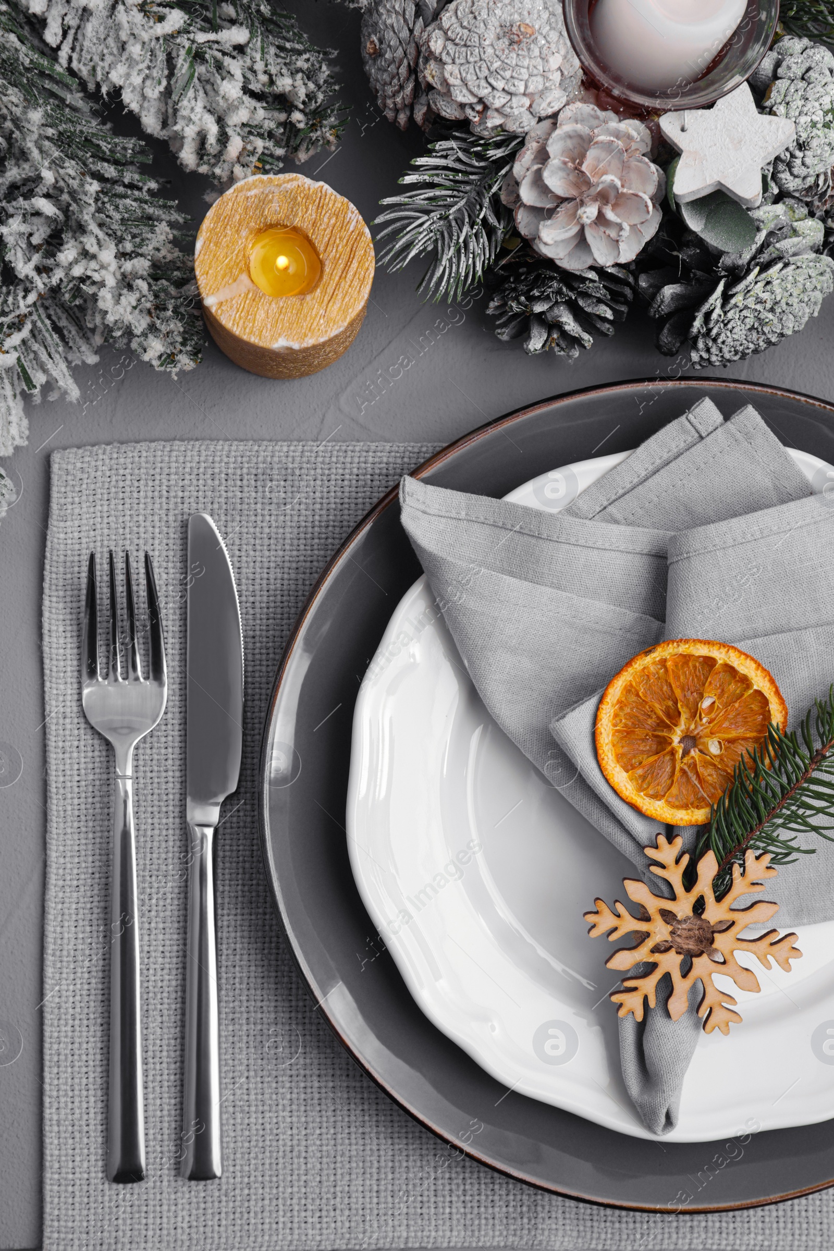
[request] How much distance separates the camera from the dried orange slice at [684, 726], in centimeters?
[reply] 35.3 centimeters
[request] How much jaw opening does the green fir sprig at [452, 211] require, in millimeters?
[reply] 40 millimeters
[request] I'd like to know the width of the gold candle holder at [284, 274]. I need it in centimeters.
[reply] 5.7 centimeters
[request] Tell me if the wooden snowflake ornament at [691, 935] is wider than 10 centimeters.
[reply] no
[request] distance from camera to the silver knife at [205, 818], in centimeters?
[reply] 39.8 centimeters
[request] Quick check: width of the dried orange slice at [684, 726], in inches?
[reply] 2.3 inches
